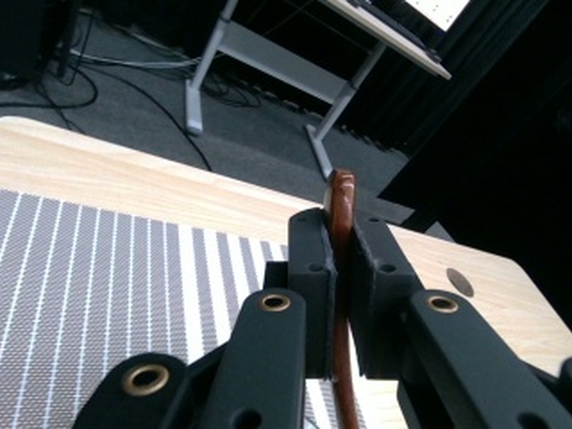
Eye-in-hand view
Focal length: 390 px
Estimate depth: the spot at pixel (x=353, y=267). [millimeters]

Roughly 93mm

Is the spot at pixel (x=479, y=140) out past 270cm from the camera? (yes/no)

No

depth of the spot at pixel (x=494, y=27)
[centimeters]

Roughly 223.6cm

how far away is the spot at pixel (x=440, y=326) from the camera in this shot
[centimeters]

Roughly 6.2cm

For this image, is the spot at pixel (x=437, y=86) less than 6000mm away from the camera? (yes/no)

Yes

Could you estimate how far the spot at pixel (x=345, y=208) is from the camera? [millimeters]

Roughly 96mm

